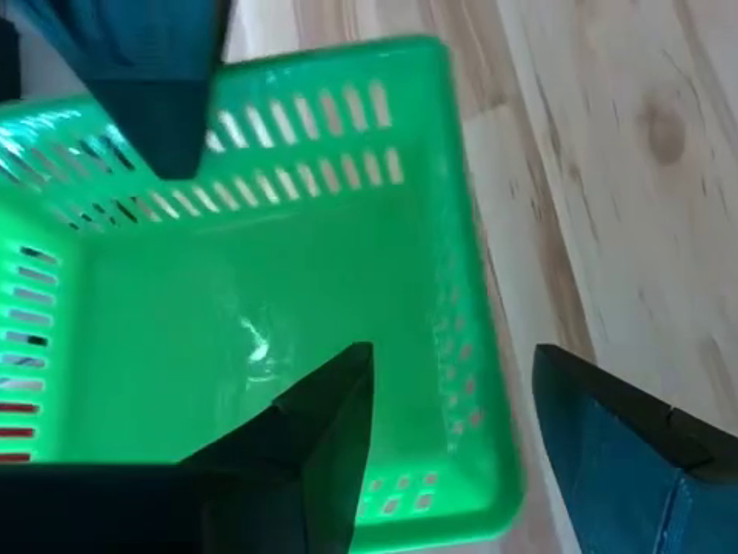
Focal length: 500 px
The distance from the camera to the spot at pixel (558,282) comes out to 28 cm.
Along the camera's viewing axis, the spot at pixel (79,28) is 12 cm out.
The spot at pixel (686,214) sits 24 cm from the camera.
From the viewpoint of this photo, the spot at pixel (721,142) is 23 cm away.
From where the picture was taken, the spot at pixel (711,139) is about 24 cm away.
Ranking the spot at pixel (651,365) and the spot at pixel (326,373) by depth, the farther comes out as the spot at pixel (651,365).
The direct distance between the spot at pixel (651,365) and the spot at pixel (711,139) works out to 12 cm.
